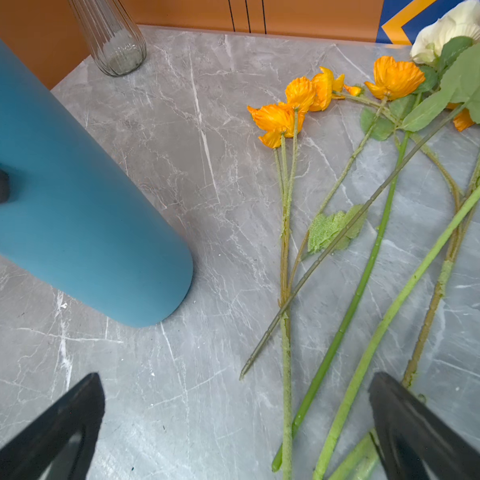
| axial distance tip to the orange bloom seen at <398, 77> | 0.27 meters |
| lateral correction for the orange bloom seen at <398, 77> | Right |
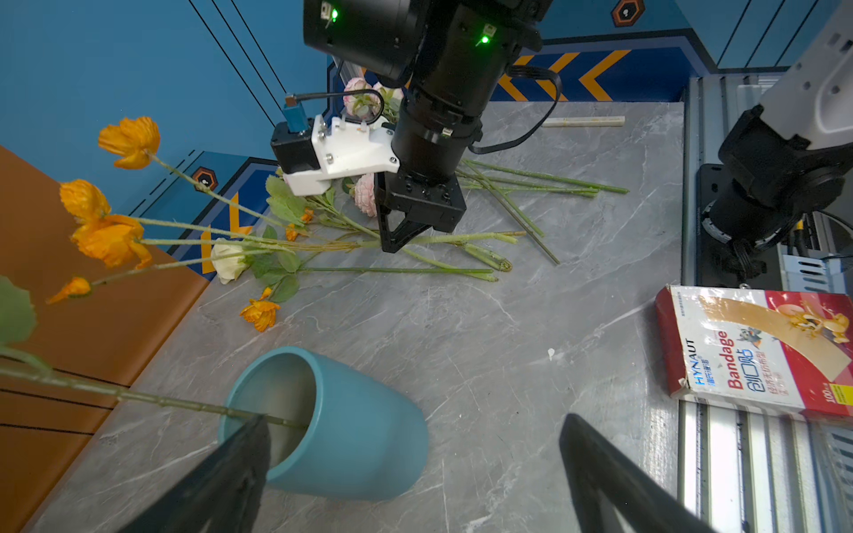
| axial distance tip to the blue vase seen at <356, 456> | 0.06 meters |
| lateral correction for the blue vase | Left |
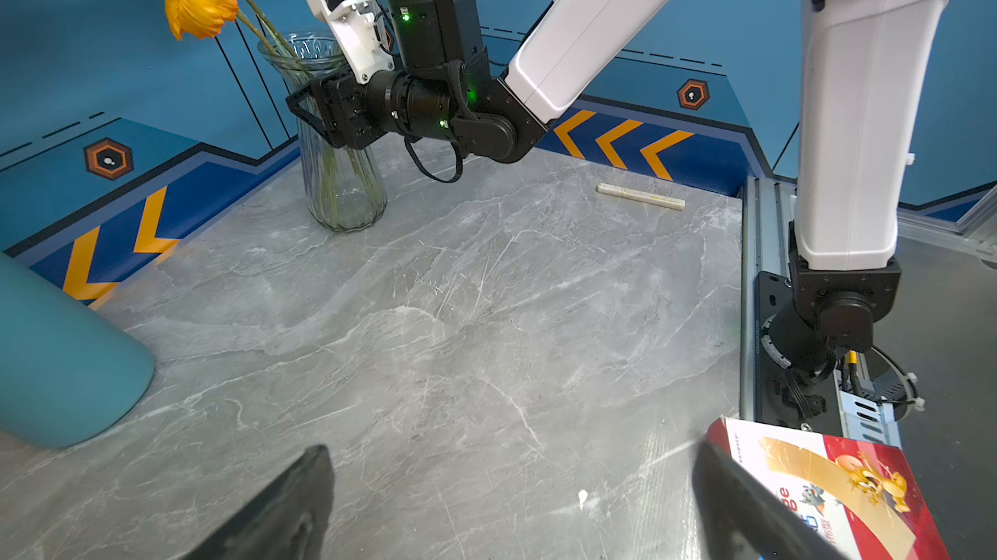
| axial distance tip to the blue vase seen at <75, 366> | 0.18 meters |
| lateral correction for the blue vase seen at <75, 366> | Left |
